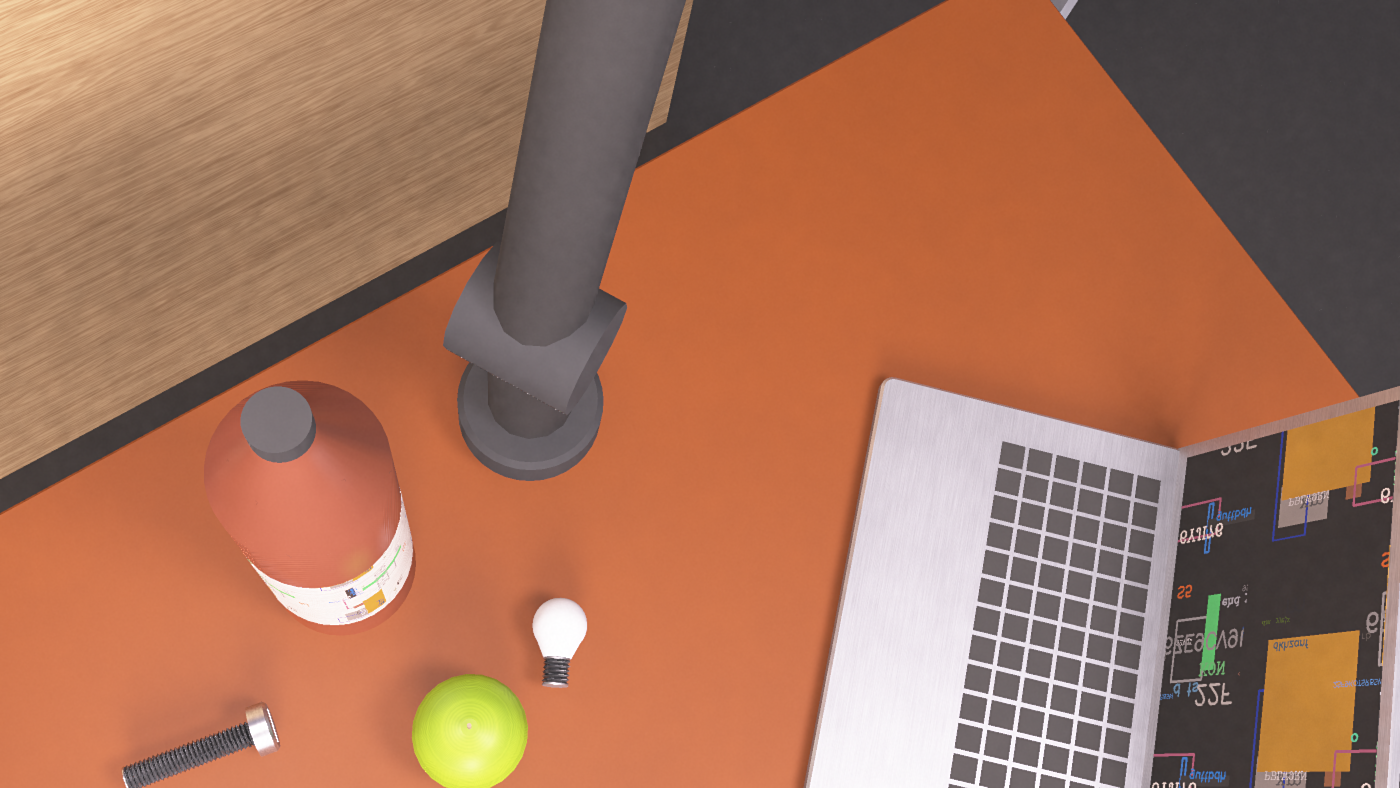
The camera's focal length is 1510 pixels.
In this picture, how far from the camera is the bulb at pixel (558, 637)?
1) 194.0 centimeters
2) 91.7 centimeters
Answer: 2)
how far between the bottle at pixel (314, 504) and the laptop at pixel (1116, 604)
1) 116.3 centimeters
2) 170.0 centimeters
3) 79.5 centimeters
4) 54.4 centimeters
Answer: 4)
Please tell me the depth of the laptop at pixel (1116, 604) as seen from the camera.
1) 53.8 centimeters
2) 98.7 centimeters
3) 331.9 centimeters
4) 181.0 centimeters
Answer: 2)
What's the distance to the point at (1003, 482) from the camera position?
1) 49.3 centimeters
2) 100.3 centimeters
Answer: 2)
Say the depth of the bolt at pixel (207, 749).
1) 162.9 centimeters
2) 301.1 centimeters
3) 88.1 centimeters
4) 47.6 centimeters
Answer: 3)
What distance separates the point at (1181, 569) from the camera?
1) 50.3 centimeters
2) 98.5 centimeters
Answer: 2)
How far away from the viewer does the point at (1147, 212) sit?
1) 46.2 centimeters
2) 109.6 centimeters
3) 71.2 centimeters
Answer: 2)
